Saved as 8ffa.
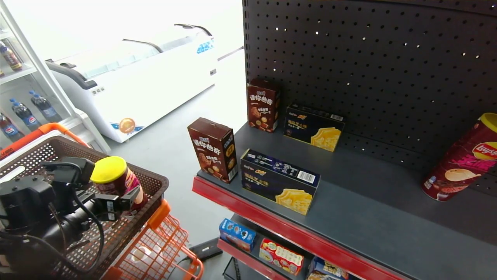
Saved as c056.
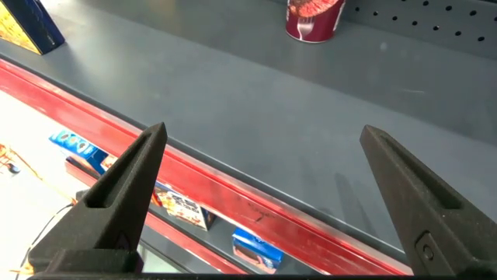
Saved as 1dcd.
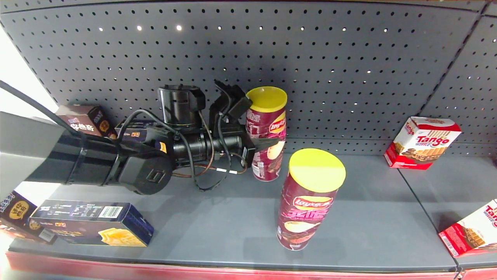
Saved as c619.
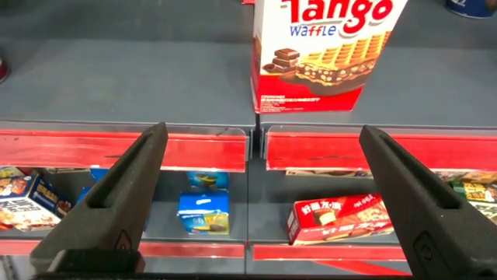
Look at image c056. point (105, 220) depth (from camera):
0.07 m
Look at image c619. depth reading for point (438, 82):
0.28 m
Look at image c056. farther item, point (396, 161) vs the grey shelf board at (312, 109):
The grey shelf board at (312, 109)
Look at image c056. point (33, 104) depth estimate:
0.34 m
